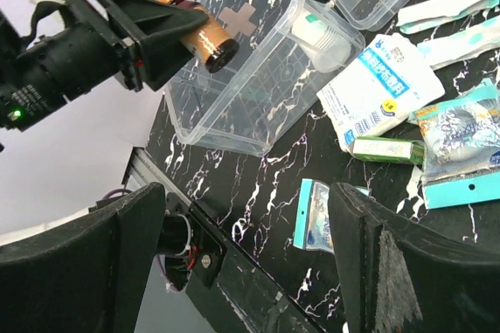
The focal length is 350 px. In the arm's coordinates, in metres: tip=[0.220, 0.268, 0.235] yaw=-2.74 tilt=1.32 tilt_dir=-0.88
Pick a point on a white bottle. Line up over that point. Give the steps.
White bottle: pixel (330, 55)
Spot straight below the gripper: (442, 221)
Error right in the picture ≈ -0.069 m
Error up in the picture ≈ 0.177 m
Picture right, in the arm's axes = (cos(yaw), sin(yaw)) = (cos(-2.74), sin(-2.74)) = (-0.920, -0.391)
Picture up, in the arm's axes = (-sin(yaw), cos(yaw)) = (0.391, -0.920)
Move = error right × picture right + error up × picture up = -0.069 × (-0.920, -0.391) + 0.177 × (0.391, -0.920) = (0.133, -0.136) m
New position = tip + move = (0.220, 0.268) + (0.133, -0.136) = (0.353, 0.132) m
Length of the move = √(0.133² + (-0.136)²) = 0.190 m
Lined up before the move (within 0.02 m)? 0.190 ≥ 0.02, so no
